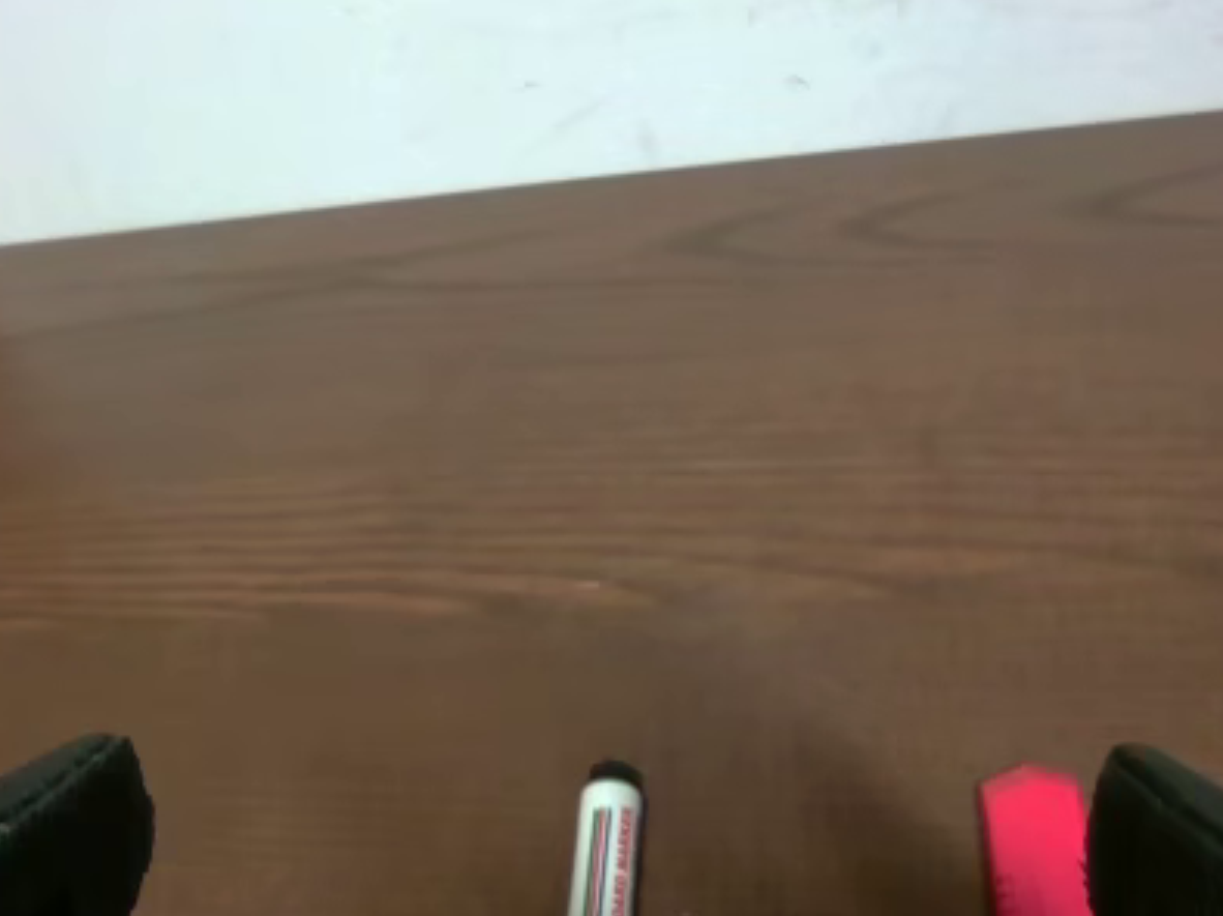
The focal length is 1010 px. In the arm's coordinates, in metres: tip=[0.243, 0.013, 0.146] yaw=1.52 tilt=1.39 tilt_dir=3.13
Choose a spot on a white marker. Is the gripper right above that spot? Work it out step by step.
White marker: pixel (609, 870)
Where the gripper would land: below the picture
Error right in the picture ≈ -0.020 m
Error up in the picture ≈ 0.076 m
Picture right, in the arm's axes = (cos(yaw), sin(yaw)) = (cos(1.52), sin(1.52)) = (0.051, 0.999)
Picture up, in the arm's axes = (-sin(yaw), cos(yaw)) = (-0.999, 0.051)
Move = error right × picture right + error up × picture up = -0.020 × (0.051, 0.999) + 0.076 × (-0.999, 0.051) = (-0.077, -0.016) m
Goal = tip + move = (0.243, 0.013) + (-0.077, -0.016) = (0.166, -0.003) m
Length of the move = √((-0.077)² + (-0.016)²) = 0.079 m
Lined up (within 0.02 m)? 0.079 ≥ 0.02, so no
